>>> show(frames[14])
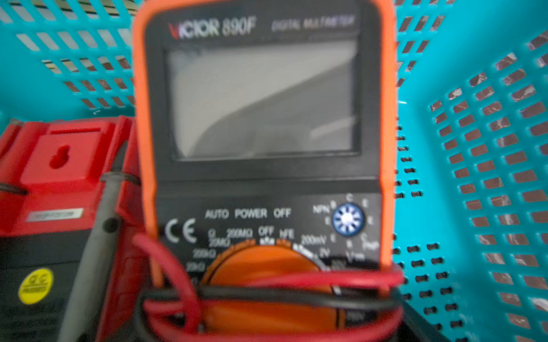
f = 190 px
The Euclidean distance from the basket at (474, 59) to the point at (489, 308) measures 15.3 cm.
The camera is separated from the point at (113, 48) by 11.3 cm.
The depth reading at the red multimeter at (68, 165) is 9.4 cm.
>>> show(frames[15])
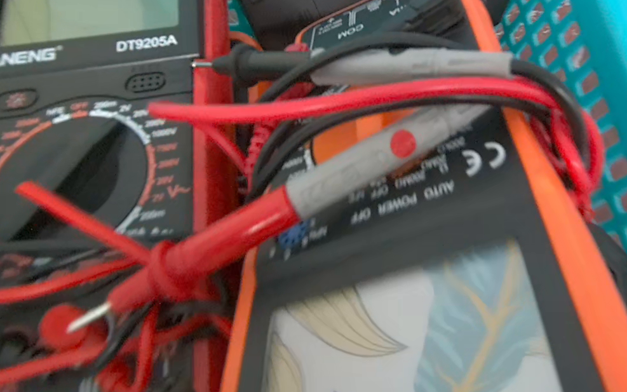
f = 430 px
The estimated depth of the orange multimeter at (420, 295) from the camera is 8.4 cm.
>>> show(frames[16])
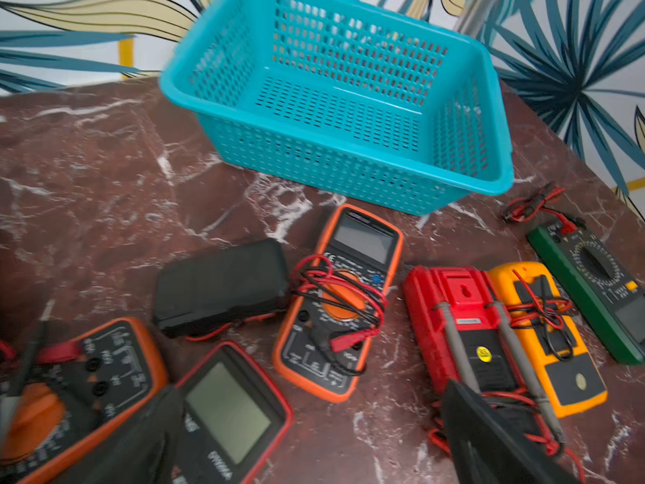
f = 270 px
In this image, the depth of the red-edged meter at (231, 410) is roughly 20.8 cm.
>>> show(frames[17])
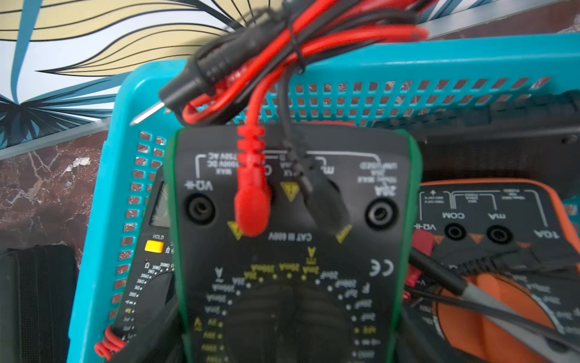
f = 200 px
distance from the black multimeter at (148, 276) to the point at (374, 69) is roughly 20.6 cm
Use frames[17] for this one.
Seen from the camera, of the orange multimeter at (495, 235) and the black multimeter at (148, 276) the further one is the black multimeter.
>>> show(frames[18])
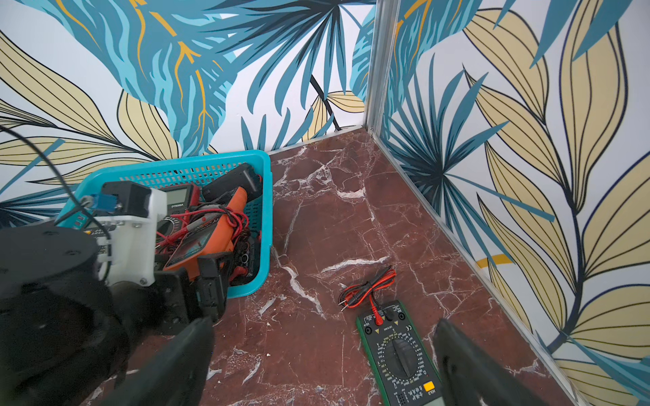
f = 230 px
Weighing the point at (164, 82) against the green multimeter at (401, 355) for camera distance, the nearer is the green multimeter at (401, 355).
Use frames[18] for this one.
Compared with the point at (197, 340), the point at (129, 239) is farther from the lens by 13.4 cm.
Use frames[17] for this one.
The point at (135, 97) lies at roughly 16.8 cm from the camera.
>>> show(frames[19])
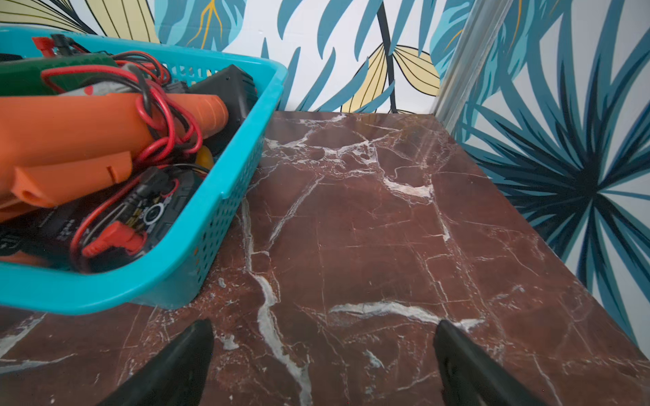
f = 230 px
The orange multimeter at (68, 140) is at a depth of 10.0 cm.
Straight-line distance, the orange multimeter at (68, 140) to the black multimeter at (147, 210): 4.7 cm.
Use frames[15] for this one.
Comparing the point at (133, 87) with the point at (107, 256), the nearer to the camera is the point at (107, 256).
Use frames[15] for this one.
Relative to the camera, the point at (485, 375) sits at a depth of 7.2 cm.
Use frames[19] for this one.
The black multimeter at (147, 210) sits 13.4 cm from the camera.
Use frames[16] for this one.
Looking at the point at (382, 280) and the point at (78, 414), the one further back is the point at (382, 280).
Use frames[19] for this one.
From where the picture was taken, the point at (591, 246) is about 26.8 cm away.
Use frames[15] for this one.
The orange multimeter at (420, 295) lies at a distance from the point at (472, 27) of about 7.9 cm.
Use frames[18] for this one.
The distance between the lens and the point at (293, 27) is 45.8 cm.
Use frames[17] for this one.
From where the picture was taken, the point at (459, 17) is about 23.3 cm away.
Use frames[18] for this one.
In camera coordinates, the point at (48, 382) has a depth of 13.9 cm.
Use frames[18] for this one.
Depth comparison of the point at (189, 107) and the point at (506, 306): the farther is the point at (189, 107).
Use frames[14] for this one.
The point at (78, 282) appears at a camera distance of 7.4 cm.
